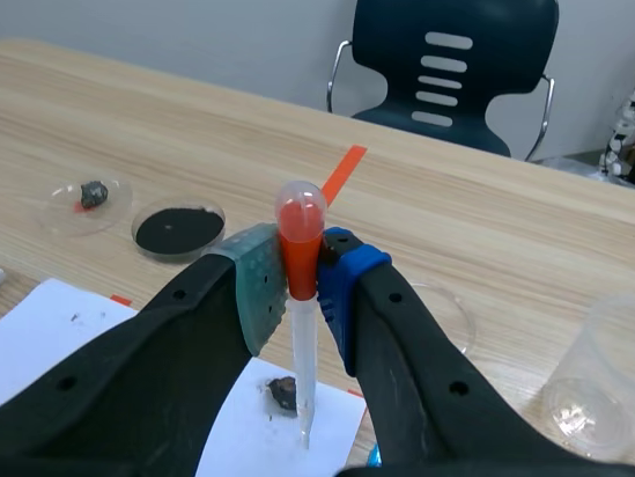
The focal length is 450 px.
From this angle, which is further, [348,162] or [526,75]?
[526,75]

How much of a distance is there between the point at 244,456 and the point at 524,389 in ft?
0.702

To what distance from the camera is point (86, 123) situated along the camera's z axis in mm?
607

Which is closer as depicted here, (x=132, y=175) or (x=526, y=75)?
(x=132, y=175)

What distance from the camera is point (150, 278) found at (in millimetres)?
418

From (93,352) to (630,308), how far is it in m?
0.322

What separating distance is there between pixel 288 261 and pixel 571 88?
1.790m

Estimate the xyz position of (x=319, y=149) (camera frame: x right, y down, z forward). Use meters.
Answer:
(0.003, -0.112, 0.573)

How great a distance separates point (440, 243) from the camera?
45.6cm

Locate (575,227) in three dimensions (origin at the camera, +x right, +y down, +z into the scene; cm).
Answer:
(28.1, -1.2, 47.5)

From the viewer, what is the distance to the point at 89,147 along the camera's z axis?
1.859 ft

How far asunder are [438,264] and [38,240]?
389 mm

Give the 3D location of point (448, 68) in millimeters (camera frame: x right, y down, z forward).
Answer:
(325, -422, 1101)

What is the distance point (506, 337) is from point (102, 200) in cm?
42.2

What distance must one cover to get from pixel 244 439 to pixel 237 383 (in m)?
0.042

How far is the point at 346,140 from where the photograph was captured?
0.591 meters

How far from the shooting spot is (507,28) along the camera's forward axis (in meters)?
0.961

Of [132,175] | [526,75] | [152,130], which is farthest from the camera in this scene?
[526,75]

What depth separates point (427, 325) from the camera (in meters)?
0.075

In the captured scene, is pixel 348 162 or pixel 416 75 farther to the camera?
pixel 416 75

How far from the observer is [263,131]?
603 mm

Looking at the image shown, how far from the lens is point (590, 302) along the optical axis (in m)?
0.402

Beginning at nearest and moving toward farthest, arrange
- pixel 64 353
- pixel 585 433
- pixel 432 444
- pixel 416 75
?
pixel 432 444 < pixel 585 433 < pixel 64 353 < pixel 416 75
